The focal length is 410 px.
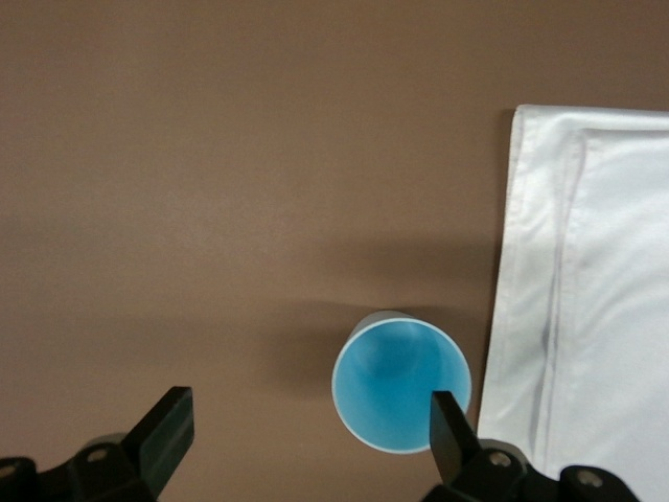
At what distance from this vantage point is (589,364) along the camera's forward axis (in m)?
0.300

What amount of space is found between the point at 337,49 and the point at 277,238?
147 millimetres

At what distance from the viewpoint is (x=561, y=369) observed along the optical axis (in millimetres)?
300

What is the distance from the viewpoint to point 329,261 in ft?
1.001

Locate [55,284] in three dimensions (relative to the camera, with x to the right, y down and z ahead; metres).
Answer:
(-0.217, 0.023, 0.310)

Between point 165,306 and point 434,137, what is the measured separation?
0.786 ft

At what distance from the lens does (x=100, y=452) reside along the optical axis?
0.105 metres

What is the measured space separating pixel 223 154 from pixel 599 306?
30.3 cm

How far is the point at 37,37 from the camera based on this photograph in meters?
0.304

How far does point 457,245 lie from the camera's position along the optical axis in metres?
0.302

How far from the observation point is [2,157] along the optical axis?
307 millimetres

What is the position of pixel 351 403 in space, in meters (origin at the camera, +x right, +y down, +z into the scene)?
(0.009, 0.093, 0.256)

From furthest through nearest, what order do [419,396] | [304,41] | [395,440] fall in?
[304,41] > [419,396] > [395,440]

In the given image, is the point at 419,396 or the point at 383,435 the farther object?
the point at 419,396

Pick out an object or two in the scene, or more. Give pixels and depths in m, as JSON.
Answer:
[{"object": "cup", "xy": [396, 382], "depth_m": 0.303}]

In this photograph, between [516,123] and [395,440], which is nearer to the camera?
[395,440]

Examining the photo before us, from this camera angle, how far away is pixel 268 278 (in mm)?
306

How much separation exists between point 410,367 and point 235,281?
14.7 cm
